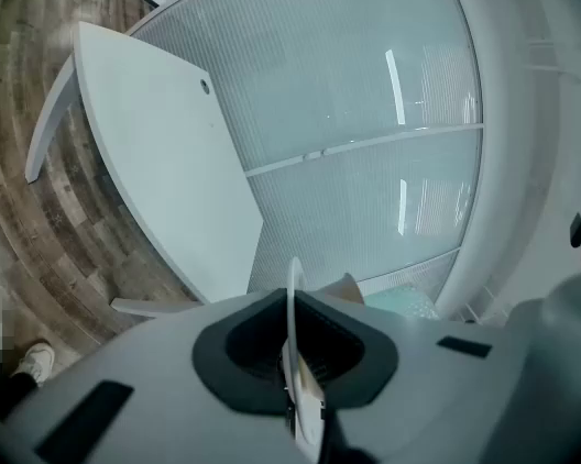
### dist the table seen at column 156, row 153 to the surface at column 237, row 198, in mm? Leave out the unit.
378

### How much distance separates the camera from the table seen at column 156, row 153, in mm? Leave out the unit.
268

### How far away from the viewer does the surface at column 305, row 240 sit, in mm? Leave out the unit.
1102

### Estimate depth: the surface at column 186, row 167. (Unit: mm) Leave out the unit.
365

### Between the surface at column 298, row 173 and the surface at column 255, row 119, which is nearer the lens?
surface at column 255, row 119

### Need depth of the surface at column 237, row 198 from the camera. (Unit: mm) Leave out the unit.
640

